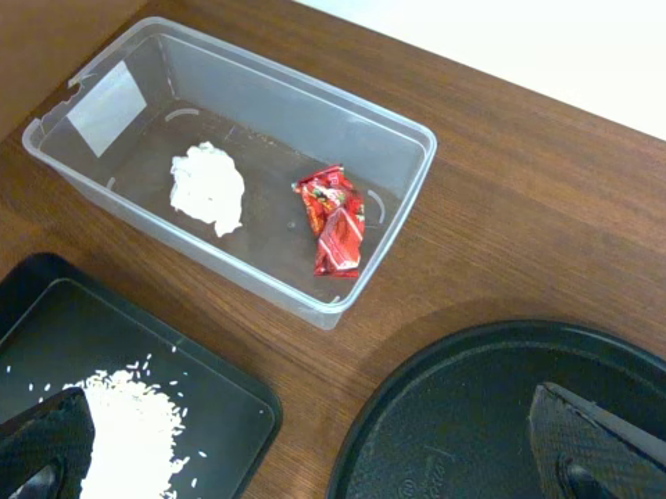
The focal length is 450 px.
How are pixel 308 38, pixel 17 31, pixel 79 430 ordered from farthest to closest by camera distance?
pixel 308 38 > pixel 17 31 > pixel 79 430

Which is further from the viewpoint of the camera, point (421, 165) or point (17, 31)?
point (17, 31)

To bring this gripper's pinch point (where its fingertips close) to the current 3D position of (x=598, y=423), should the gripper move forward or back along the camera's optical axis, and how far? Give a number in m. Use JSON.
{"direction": "back", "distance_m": 0.019}

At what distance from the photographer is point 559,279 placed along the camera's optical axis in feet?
1.439

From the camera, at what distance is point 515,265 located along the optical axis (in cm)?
44.3

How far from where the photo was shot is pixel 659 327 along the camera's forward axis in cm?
42.1

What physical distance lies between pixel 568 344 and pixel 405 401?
0.153 meters

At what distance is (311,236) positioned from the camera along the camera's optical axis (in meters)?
0.442

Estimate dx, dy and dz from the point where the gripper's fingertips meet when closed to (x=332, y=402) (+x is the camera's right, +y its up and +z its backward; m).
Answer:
(0.004, -0.096, -0.286)

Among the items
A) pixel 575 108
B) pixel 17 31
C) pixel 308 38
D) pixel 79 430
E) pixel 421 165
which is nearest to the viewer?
pixel 79 430

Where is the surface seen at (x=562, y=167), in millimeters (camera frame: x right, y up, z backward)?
(248, 89, -496)

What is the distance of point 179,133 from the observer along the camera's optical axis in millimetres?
491

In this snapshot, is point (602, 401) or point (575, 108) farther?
point (575, 108)

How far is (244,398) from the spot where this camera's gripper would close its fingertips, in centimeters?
30.2

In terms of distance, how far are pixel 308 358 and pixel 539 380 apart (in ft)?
0.651

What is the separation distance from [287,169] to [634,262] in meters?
0.357

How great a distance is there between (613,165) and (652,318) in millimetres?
172

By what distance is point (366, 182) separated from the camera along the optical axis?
0.469 meters

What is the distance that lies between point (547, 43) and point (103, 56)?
17.84 inches

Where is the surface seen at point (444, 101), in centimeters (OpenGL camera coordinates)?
(13.0, 17.3, -53.1)

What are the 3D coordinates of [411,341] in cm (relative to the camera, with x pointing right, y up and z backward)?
(7.0, -8.3, -40.7)

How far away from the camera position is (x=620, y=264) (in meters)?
0.447

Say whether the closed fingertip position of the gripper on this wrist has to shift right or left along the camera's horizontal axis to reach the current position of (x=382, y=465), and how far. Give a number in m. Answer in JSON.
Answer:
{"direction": "right", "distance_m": 0.043}

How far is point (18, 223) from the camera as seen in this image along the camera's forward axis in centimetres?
44.1

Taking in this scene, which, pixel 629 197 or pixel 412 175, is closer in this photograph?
pixel 412 175

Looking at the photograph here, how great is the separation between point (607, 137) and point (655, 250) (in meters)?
0.140

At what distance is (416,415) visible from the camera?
373 mm
